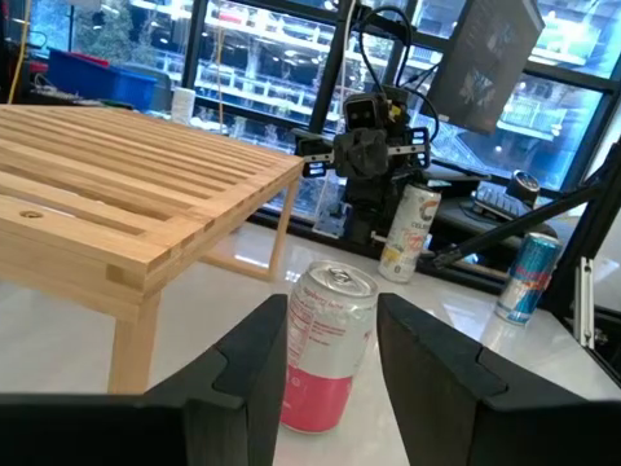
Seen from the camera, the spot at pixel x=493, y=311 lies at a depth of 667 mm.
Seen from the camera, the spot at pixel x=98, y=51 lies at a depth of 3238 mm.
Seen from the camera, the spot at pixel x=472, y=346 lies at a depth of 75 mm.
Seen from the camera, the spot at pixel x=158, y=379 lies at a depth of 328 mm.
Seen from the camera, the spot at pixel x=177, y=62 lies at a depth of 3273 mm.
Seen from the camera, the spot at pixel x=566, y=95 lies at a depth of 3297 mm.
